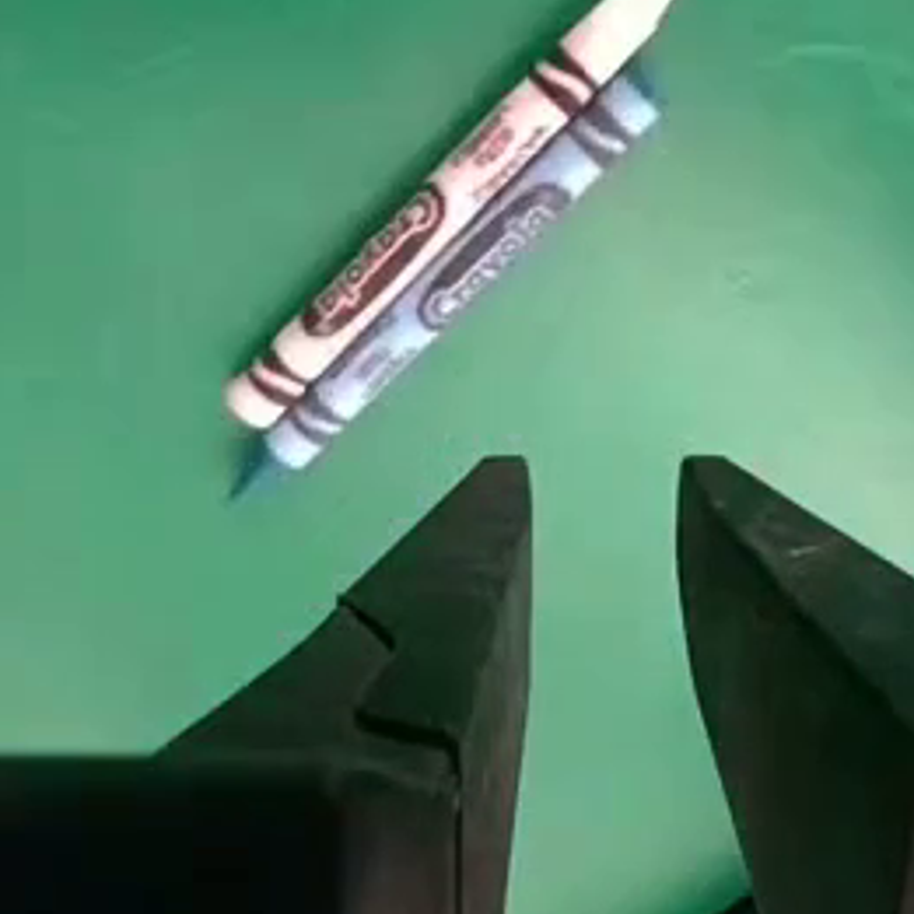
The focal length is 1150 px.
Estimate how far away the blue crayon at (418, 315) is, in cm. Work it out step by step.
Actual size ≈ 8.9 cm
Edges: (247, 488), (643, 91)
Apparent size = √((643 - 247)² + (488 - 91)²) = 561 px
Depth = focal length · actual size / apparent size = 1150 · 8.9 / 561 = 18.2 cm
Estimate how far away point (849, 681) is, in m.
0.069
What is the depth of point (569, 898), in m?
0.257
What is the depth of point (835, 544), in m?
0.086
